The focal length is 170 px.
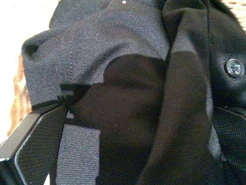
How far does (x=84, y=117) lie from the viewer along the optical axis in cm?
9.5

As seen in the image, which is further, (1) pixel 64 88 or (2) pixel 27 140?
(1) pixel 64 88

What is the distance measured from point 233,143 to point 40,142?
0.303 feet

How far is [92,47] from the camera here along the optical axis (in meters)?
0.093

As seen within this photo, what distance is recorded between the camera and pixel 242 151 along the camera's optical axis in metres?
0.081

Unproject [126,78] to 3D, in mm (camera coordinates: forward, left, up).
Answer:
(91, -2, 7)

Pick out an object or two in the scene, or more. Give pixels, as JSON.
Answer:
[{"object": "black garment", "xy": [124, 51]}]

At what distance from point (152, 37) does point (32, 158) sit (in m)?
0.083

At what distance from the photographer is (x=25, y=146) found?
6.5cm

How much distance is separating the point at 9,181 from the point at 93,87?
0.056m

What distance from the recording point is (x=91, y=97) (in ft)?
0.314

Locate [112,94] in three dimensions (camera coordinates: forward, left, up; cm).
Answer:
(9.2, 0.5, -0.1)

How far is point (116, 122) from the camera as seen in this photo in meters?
0.087

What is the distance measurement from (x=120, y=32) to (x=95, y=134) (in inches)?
2.25

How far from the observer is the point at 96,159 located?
0.289ft

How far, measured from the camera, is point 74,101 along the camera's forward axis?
100 mm
